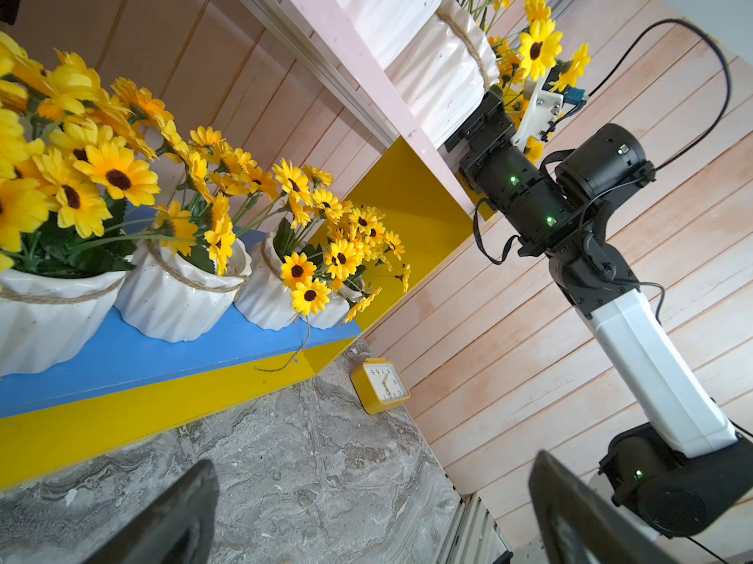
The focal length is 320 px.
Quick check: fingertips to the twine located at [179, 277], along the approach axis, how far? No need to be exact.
16 cm.

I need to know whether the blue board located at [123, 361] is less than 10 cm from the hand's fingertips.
No.

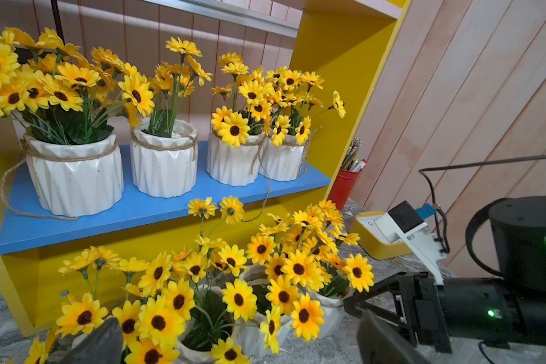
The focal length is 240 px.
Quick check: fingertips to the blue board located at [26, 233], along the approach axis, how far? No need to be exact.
13 cm.

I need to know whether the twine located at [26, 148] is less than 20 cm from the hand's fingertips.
No.

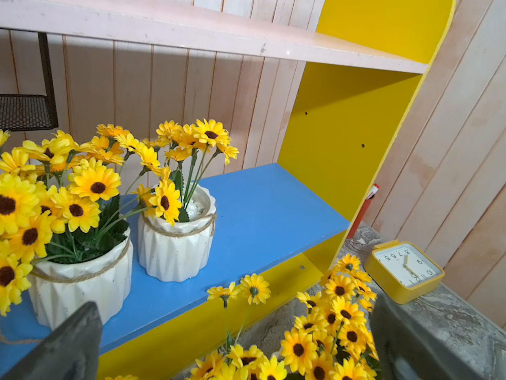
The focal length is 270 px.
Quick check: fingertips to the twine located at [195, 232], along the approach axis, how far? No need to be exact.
17 cm.

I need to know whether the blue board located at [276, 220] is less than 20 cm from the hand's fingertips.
No.

